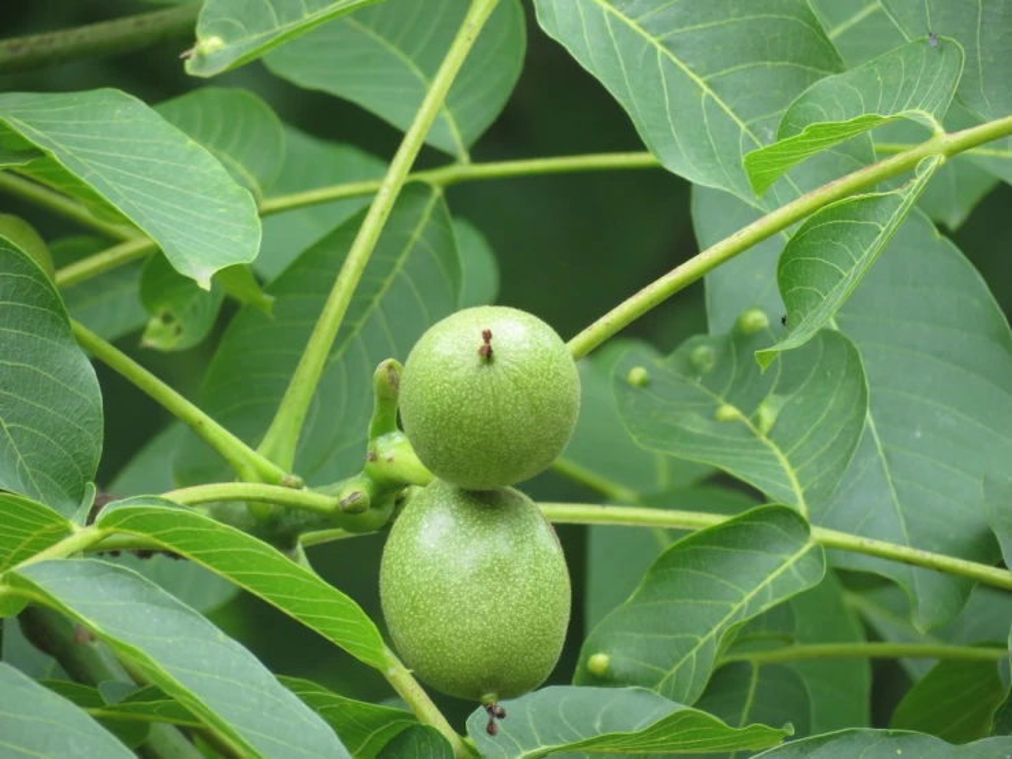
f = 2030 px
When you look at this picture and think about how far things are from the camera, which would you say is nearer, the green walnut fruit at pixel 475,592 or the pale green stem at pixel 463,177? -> The green walnut fruit.
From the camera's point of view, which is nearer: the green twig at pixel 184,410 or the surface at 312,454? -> The green twig at pixel 184,410.
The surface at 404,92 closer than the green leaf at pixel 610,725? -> No.
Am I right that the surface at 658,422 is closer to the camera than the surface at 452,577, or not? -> No.
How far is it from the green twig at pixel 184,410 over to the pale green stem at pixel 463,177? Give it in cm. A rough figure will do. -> 13 cm.
